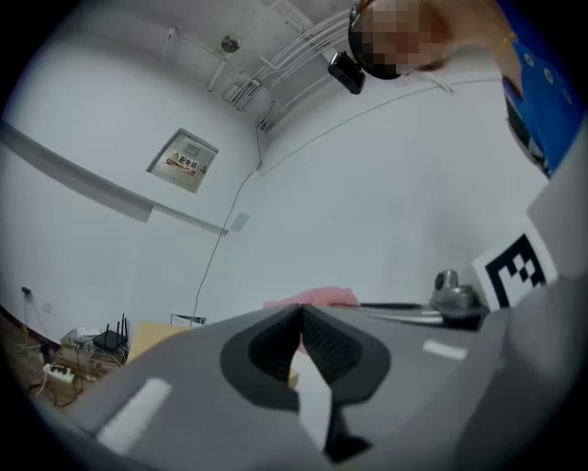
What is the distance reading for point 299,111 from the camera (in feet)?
4.385

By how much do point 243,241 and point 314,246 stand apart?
74.6 centimetres

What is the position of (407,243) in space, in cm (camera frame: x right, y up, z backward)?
(35.2, -2.8, -37.0)

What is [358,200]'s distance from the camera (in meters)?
0.544

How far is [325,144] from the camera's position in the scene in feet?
2.722

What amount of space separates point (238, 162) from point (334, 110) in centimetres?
106.7

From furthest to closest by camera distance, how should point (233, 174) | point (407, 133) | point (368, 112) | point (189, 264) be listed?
point (233, 174) → point (189, 264) → point (368, 112) → point (407, 133)

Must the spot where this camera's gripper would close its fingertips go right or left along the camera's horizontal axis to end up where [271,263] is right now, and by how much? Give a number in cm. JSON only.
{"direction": "left", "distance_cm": 15.0}

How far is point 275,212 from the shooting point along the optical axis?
3.092ft

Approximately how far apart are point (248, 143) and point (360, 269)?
5.808 feet

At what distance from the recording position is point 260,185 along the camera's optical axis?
1.295 m

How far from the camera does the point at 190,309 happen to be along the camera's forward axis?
0.904 metres

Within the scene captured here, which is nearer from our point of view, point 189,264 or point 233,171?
point 189,264

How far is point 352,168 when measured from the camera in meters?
0.618

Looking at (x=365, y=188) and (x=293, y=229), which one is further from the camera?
(x=293, y=229)

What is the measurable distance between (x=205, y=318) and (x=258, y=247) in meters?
0.845

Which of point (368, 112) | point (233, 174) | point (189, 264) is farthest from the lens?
point (233, 174)

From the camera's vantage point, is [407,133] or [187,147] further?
[187,147]

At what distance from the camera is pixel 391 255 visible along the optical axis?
393 millimetres

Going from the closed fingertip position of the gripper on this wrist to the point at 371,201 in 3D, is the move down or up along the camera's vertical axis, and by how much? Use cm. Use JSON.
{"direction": "up", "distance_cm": 18.6}

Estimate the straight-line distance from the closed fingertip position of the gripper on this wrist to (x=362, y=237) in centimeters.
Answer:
44.4

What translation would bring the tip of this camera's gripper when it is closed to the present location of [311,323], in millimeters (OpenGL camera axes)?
(4, -11, 19)

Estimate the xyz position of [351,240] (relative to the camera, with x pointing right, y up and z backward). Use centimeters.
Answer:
(21.3, -2.3, -51.1)

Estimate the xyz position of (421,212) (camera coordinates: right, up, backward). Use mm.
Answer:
(412, 74, -362)

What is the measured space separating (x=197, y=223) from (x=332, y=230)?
110.3cm

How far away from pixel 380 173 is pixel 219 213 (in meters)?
1.234

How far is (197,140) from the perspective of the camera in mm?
1046
